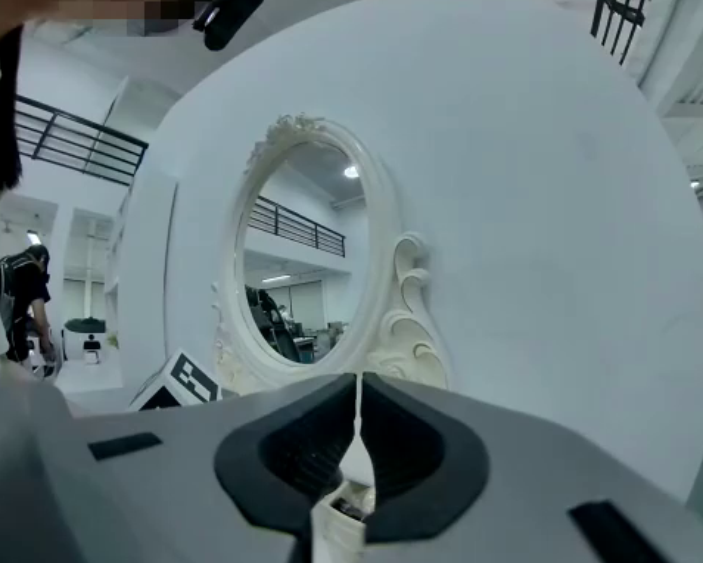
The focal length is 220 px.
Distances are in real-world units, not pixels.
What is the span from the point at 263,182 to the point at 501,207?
0.637 metres

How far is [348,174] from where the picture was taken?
1.584 ft

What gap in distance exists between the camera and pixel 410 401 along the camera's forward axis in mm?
79

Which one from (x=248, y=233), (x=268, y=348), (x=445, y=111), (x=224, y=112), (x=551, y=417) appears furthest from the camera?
(x=224, y=112)

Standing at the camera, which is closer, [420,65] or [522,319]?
[522,319]

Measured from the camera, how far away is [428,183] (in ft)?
1.220

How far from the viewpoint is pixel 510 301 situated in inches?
11.89

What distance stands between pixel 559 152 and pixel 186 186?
1.464 metres

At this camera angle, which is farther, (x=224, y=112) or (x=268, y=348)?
(x=224, y=112)

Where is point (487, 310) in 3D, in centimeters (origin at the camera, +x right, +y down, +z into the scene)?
(21.5, 4.8, 31.8)

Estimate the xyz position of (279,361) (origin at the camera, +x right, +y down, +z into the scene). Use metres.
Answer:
(-0.175, 0.195, 0.518)

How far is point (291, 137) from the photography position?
1.732ft

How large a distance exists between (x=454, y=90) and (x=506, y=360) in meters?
0.538

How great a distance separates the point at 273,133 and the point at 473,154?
1.719 ft

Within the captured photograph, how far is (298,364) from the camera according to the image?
49.6 cm

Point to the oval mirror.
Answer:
[299, 277]

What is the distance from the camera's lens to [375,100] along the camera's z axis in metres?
0.435

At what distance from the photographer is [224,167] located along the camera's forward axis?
76.3 centimetres
